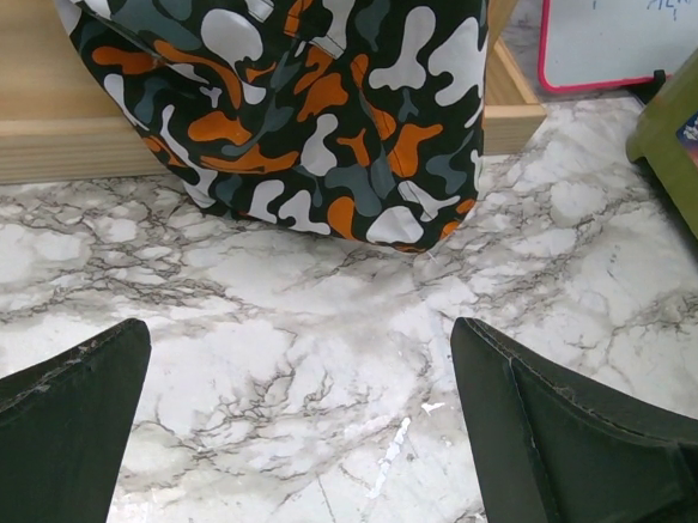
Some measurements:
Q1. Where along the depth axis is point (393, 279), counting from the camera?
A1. Roughly 42.3 cm from the viewpoint.

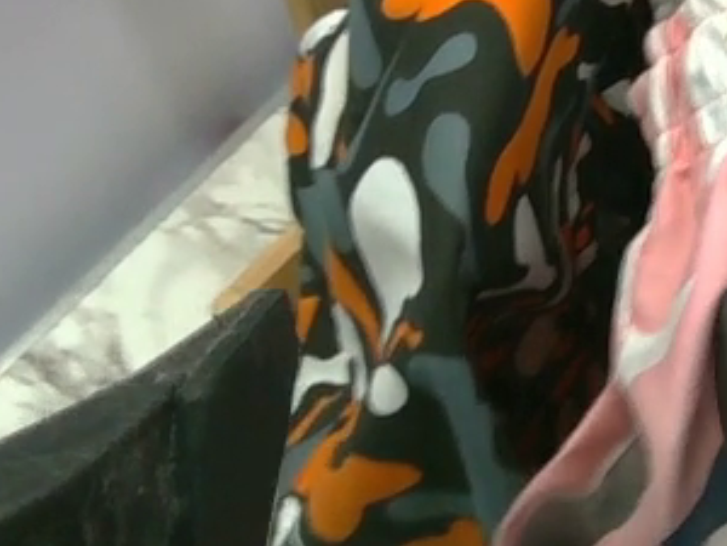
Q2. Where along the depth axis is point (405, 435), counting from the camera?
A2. Roughly 22.6 cm from the viewpoint.

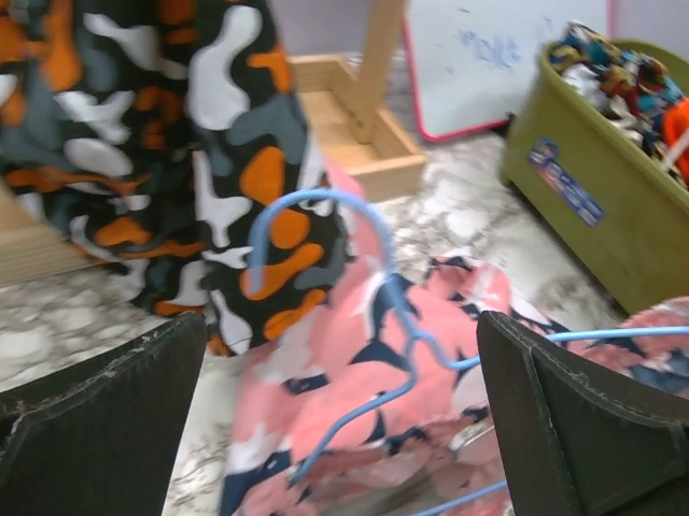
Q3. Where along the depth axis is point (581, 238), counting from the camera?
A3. Roughly 52.6 cm from the viewpoint.

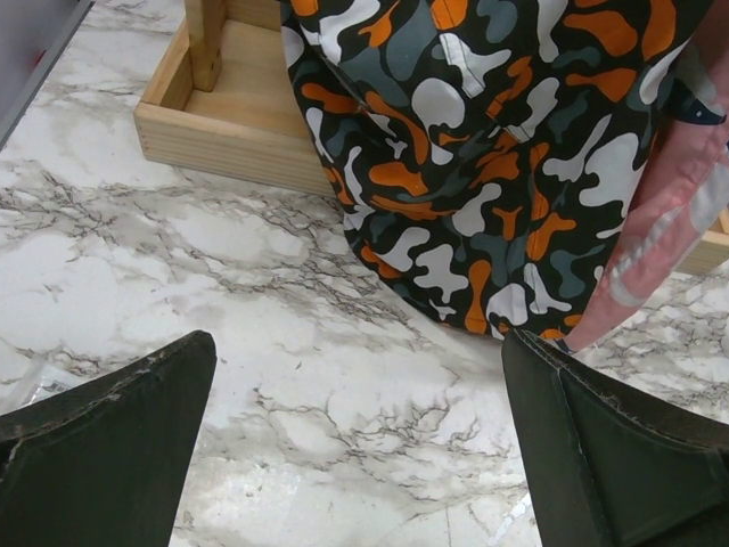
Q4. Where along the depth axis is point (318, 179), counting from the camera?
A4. Roughly 44.7 cm from the viewpoint.

